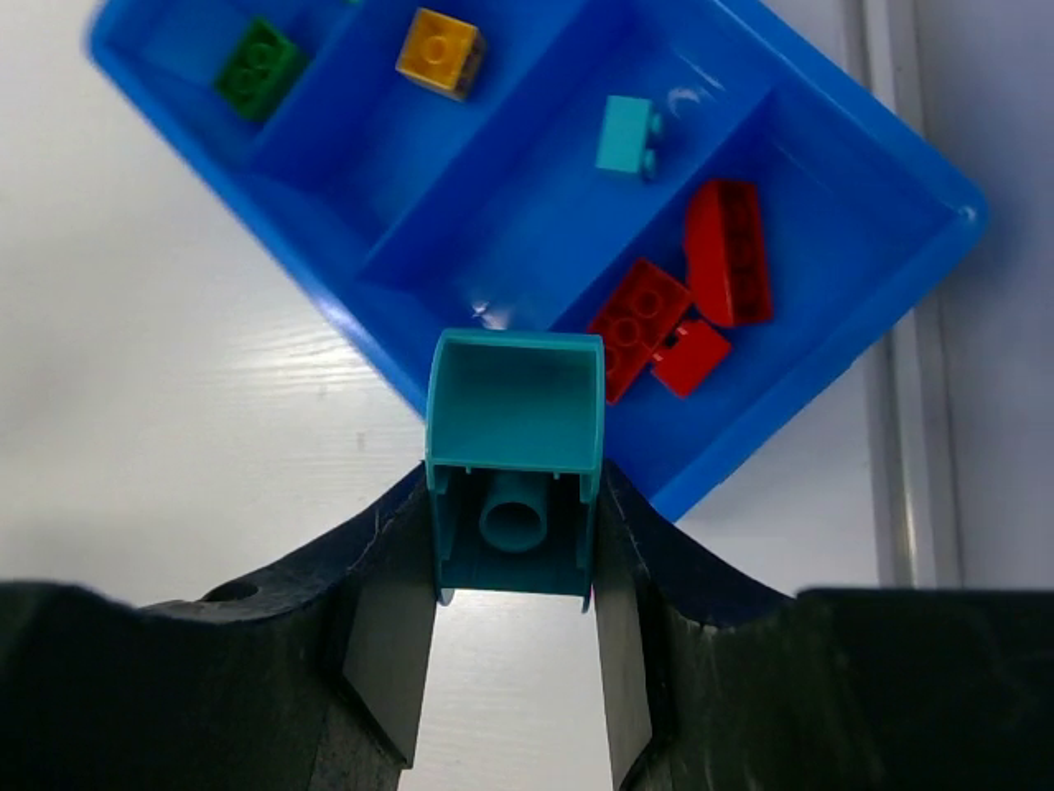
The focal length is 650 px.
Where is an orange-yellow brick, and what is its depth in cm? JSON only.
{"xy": [438, 50], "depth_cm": 31.6}
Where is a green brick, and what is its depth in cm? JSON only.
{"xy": [259, 66], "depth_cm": 34.4}
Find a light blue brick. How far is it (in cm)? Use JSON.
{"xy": [513, 444], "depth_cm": 12.5}
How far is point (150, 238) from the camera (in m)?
0.402
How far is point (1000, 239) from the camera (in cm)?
28.1
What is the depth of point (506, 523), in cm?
13.5
